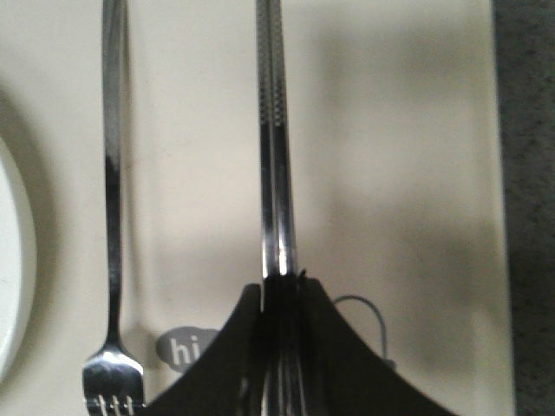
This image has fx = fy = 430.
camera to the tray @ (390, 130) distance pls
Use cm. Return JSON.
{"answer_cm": 16.3}
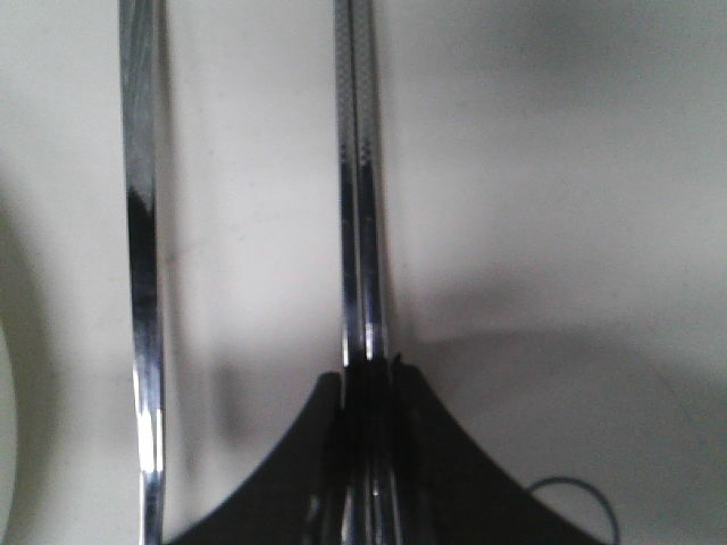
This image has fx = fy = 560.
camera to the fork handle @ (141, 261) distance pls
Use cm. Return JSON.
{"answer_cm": 13.2}
